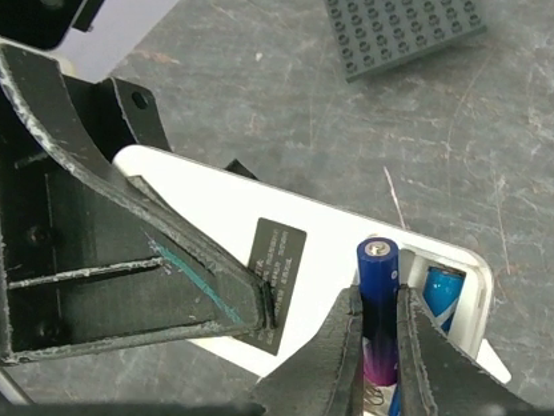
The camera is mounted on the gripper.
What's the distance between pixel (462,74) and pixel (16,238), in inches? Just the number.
16.7

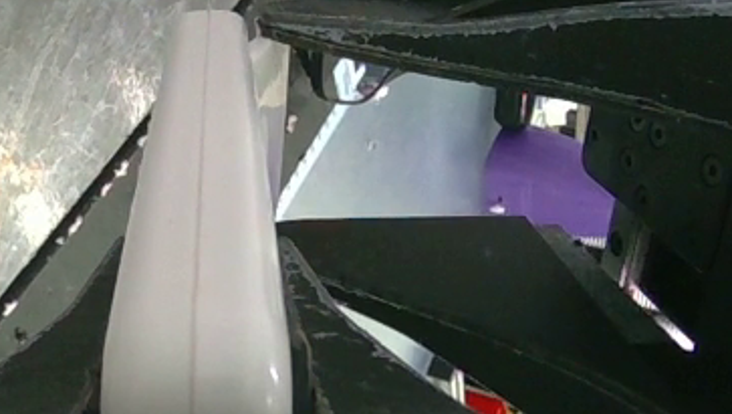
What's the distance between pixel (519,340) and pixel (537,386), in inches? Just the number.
0.4

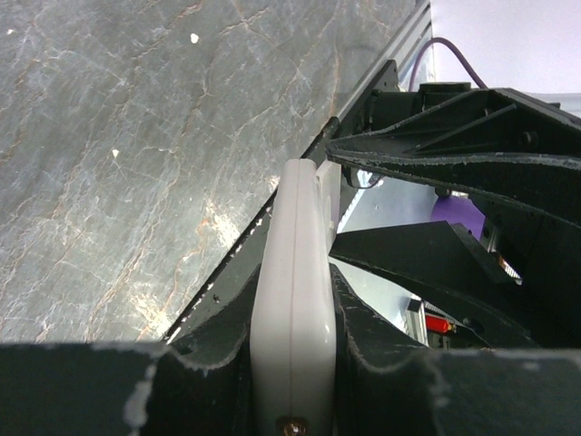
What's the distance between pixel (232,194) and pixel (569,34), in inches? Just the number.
24.4

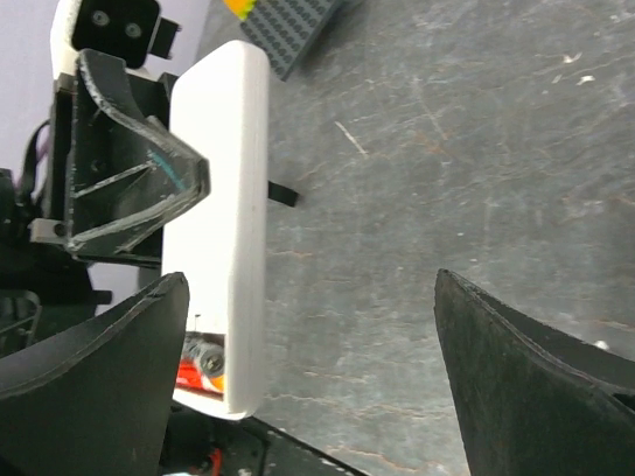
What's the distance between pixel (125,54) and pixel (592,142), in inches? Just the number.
13.0

